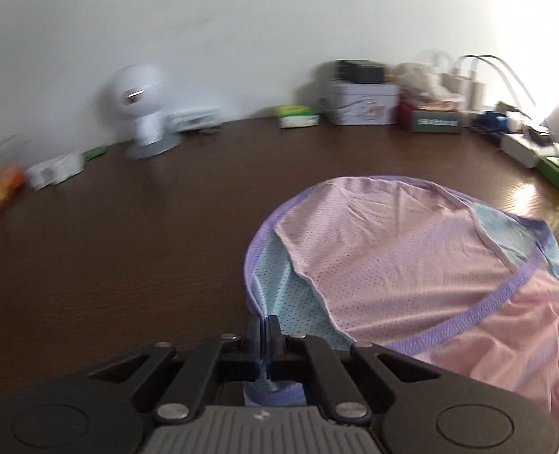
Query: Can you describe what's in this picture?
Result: A black gripper is close to a pink and light blue cloth with purple edging on a dark brown table, with a white camera-like device, boxes and cables along the wall behind.
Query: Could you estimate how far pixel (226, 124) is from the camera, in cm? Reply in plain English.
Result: Maybe 48.0 centimeters.
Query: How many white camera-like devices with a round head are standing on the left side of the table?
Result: One
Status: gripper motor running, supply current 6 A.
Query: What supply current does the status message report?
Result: The reported supply current is 6 A.
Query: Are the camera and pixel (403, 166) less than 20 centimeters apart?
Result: no
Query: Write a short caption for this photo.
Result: Gripper reaching for a pastel cloth
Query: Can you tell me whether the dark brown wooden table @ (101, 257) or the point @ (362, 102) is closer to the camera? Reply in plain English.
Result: The nearer one is the dark brown wooden table.
